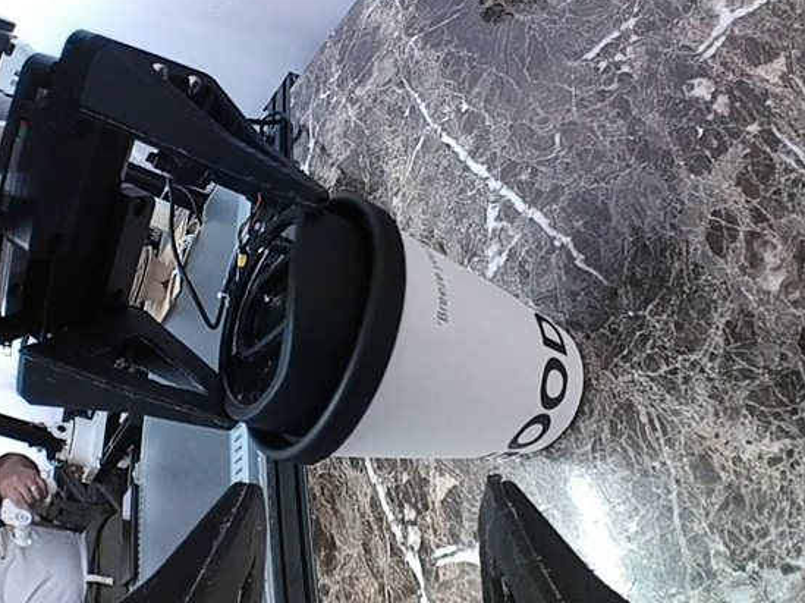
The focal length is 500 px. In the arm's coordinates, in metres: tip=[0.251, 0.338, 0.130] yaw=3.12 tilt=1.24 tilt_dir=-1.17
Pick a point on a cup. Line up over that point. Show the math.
Cup: at (458, 354)
Spot straight below the gripper: (620, 504)
Gap right in the image ≈ -0.003 m
Gap up in the image ≈ 0.044 m
Image right, in the arm's axes = (cos(yaw), sin(yaw)) = (cos(3.12), sin(3.12)) = (-1.000, 0.022)
Image up, in the arm's axes = (-sin(yaw), cos(yaw)) = (-0.022, -1.000)
Move = gap right × image right + gap up × image up = -0.003 × (-1.000, 0.022) + 0.044 × (-0.022, -1.000) = (0.002, -0.044) m
Target = tip + move = (0.251, 0.338) + (0.002, -0.044) = (0.253, 0.294) m
Length of the move = √(0.002² + (-0.044)²) = 0.044 m
Lined up already (within 0.02 m)? 0.044 ≥ 0.02, so no
